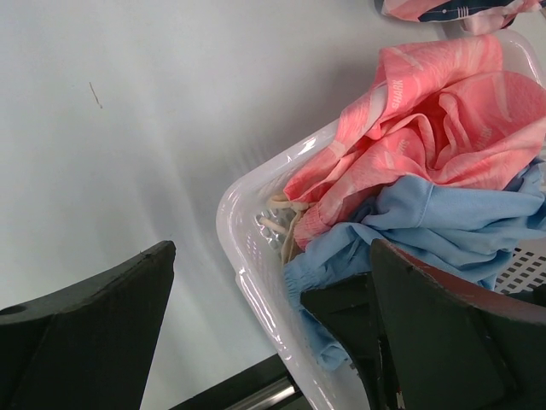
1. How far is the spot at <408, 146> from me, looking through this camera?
Maybe 285 mm.
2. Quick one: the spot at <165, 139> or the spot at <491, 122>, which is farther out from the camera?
The spot at <165, 139> sits farther back.
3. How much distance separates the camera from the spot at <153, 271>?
123 mm.
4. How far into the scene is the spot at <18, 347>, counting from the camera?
Around 59 mm.
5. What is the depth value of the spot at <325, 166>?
It's 284 mm away.
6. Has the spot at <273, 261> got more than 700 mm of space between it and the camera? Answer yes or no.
no
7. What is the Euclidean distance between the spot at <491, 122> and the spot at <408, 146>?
Approximately 70 mm.
